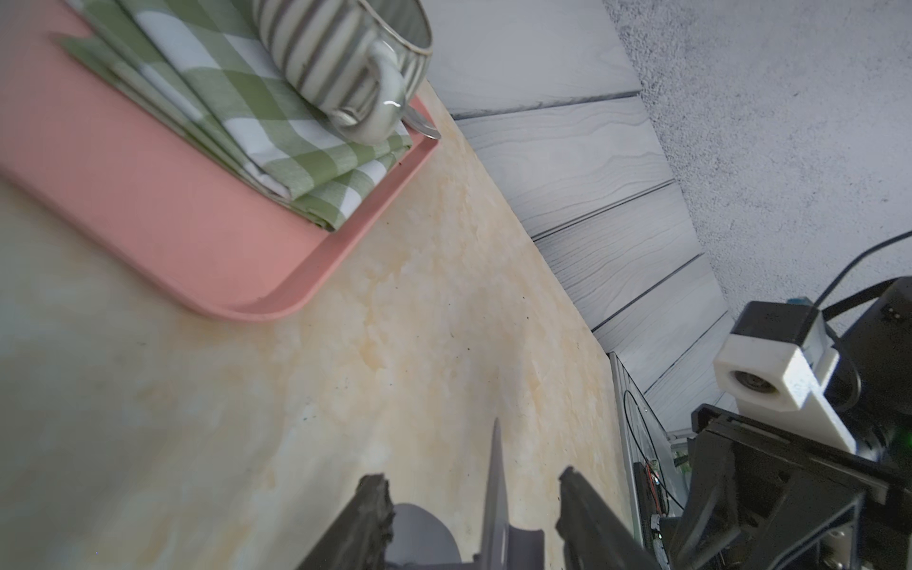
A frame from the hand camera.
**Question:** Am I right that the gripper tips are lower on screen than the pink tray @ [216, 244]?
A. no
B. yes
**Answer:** B

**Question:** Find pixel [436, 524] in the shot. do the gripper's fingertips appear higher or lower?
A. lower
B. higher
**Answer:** B

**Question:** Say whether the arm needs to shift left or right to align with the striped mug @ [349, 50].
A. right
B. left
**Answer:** B

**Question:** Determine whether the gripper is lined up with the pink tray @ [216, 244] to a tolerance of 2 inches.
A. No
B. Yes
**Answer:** A

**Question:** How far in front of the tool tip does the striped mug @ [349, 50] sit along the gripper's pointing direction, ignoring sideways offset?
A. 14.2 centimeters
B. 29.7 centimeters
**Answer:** A

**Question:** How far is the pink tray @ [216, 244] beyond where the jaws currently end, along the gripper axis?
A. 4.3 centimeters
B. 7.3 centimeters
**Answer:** B

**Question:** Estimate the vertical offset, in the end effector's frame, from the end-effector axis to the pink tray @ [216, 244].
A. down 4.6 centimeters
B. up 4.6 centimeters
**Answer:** B

